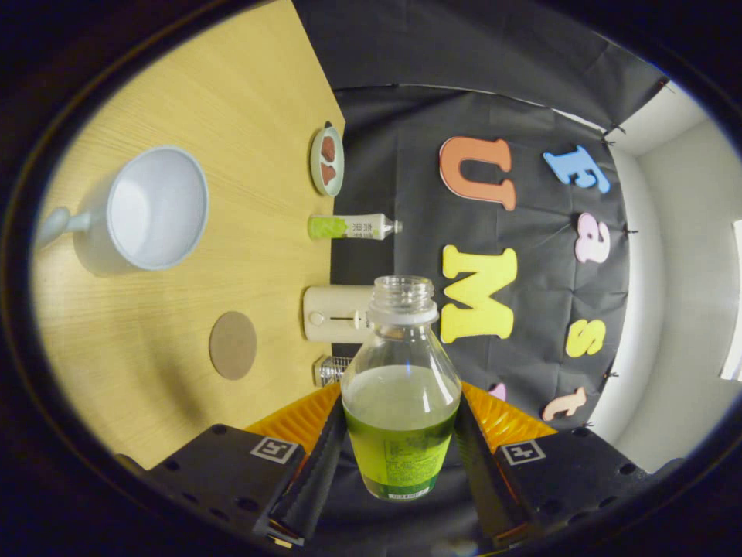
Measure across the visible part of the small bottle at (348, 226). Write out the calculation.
Actual span ≈ 20.7 cm
Edges: (308, 226), (401, 226)
Span in pixels = 401 - 308 = 93 px
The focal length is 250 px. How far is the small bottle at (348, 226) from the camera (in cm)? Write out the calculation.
Depth = focal length × actual span / span in pixels = 250 × 20.7 / 93 = 55.6 cm
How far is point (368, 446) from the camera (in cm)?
10.3
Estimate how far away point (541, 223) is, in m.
0.80
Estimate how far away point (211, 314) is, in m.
0.25
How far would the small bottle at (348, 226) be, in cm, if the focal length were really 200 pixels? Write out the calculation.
Depth = focal length × actual span / span in pixels = 200 × 20.7 / 93 = 44.5 cm
